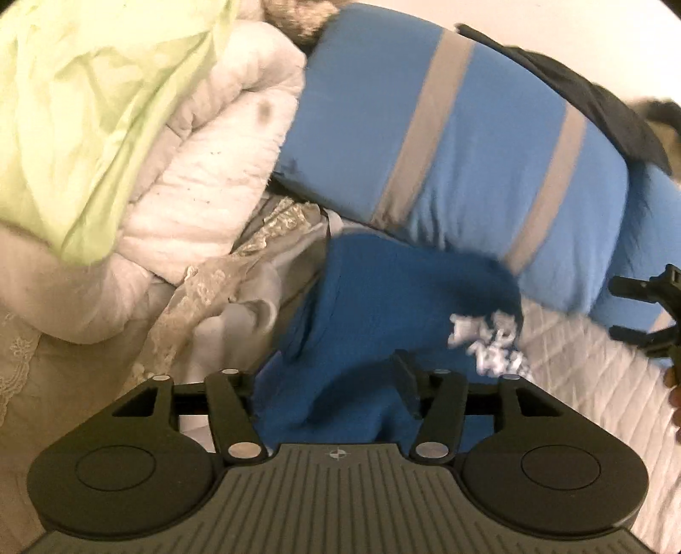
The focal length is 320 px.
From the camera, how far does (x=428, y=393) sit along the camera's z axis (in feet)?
0.313

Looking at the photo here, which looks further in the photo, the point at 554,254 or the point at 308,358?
the point at 554,254

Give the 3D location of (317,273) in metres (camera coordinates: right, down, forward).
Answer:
(-0.021, -0.013, 0.339)

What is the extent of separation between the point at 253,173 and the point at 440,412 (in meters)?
0.319

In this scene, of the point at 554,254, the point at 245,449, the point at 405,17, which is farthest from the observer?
the point at 554,254

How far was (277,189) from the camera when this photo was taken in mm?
461

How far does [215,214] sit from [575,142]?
49.7 centimetres

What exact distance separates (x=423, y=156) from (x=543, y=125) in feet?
0.630

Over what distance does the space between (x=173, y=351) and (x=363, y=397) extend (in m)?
0.169

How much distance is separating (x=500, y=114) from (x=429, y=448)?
43.0 cm

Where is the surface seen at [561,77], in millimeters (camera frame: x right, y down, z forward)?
(367, -339, 329)

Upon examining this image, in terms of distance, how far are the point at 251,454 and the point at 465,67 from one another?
0.460 metres

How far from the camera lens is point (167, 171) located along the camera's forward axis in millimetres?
253

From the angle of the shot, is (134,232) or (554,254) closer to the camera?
(134,232)

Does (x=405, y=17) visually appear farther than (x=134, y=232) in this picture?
Yes

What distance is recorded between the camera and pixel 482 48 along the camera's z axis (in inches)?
12.48

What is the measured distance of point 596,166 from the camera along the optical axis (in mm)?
336

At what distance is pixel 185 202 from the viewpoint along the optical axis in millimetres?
270

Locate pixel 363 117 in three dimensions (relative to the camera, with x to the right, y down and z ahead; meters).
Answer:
(0.034, -0.214, 0.361)

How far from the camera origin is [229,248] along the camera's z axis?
33.7 cm

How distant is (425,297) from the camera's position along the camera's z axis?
314 millimetres

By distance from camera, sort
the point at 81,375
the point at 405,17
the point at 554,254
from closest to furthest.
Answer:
the point at 81,375
the point at 405,17
the point at 554,254

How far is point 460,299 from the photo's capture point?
12.99 inches
